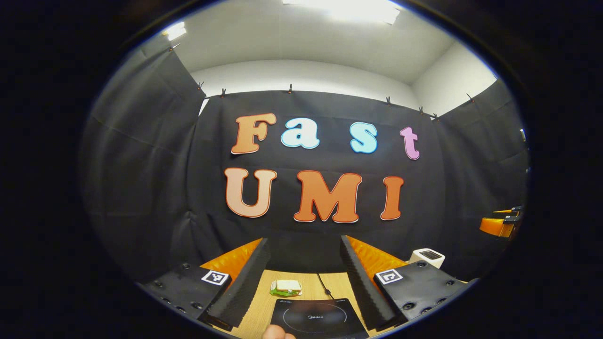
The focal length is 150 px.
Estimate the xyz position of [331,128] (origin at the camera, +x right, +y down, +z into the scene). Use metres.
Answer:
(0.185, -0.287, 0.857)

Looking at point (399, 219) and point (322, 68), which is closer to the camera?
point (399, 219)

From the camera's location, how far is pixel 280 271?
0.657 metres

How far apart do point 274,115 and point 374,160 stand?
69.3cm

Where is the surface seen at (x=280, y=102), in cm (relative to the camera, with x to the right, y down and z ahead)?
(-13.5, -52.4, 91.3)

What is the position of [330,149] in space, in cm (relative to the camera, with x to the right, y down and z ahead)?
(17.2, -14.1, 83.1)

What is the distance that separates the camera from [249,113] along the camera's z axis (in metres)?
0.898

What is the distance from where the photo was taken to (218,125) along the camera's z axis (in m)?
0.879

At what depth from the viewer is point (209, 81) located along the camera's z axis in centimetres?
173.2

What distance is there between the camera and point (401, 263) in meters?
0.071

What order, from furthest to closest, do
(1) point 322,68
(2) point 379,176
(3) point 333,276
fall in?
(1) point 322,68, (2) point 379,176, (3) point 333,276

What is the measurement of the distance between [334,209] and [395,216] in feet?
1.348

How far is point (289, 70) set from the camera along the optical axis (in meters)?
1.752

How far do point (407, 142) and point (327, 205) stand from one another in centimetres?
75.5

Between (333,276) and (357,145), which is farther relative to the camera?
(357,145)

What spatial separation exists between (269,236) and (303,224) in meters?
0.200

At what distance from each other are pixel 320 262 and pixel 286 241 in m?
0.253

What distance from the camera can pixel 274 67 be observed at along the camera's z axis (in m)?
1.779

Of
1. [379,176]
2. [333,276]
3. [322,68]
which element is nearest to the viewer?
[333,276]

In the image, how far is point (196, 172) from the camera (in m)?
0.763

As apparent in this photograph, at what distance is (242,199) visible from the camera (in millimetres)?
777

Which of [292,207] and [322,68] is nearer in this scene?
[292,207]

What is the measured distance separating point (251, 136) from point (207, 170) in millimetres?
367
